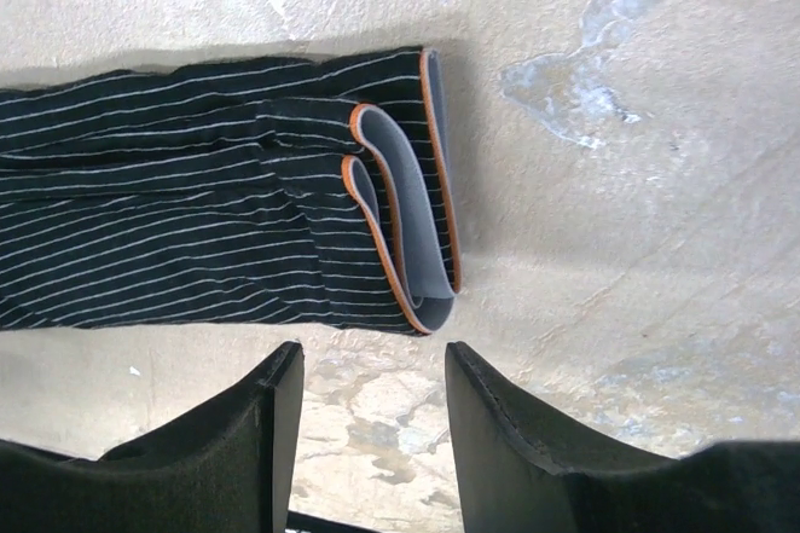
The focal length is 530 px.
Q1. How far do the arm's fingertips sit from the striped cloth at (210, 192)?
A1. That's about 7.4 centimeters.

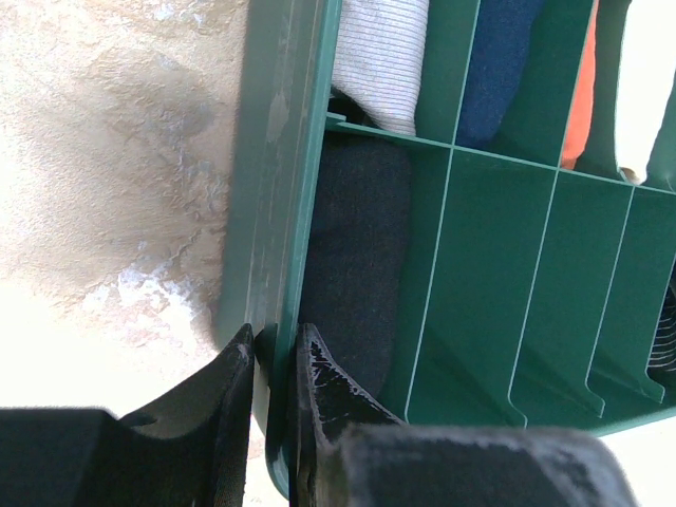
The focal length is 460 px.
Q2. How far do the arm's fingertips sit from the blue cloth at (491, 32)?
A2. That's about 13.4 centimeters.

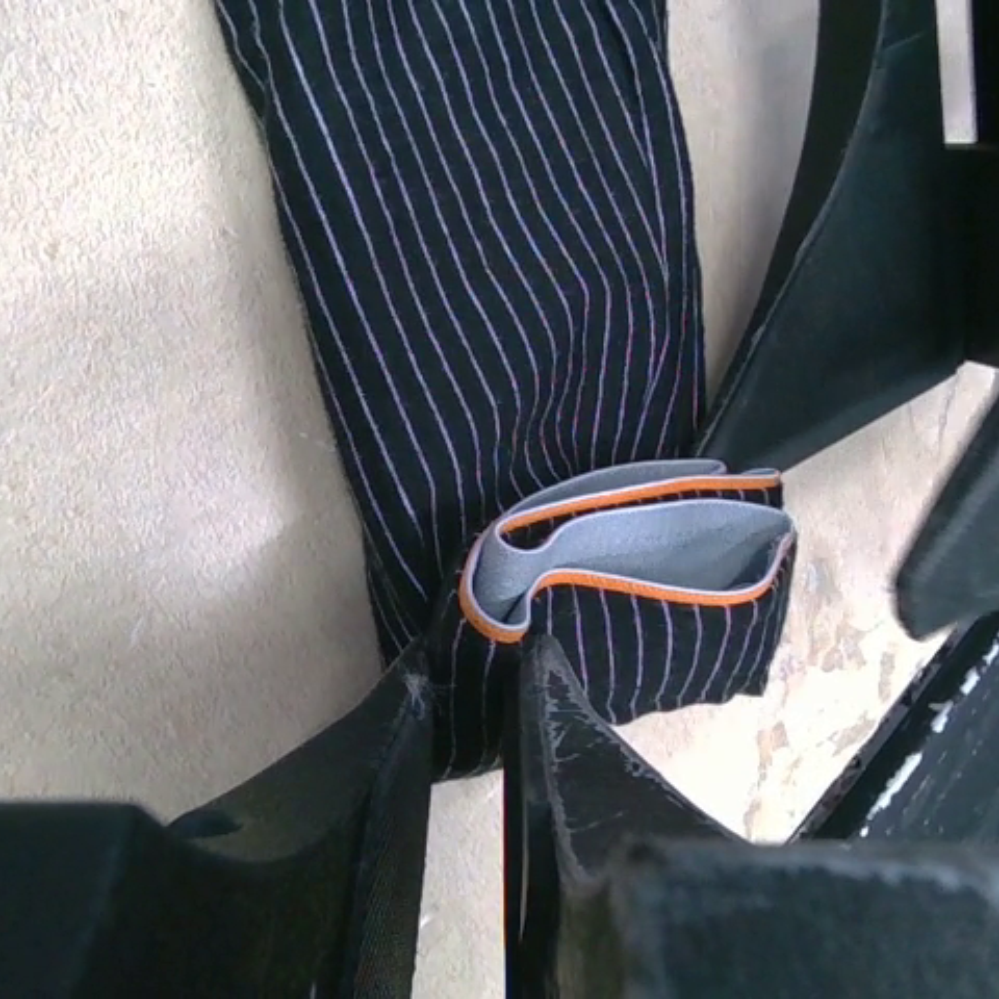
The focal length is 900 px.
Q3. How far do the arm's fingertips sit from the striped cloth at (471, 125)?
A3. That's about 9.7 centimeters.

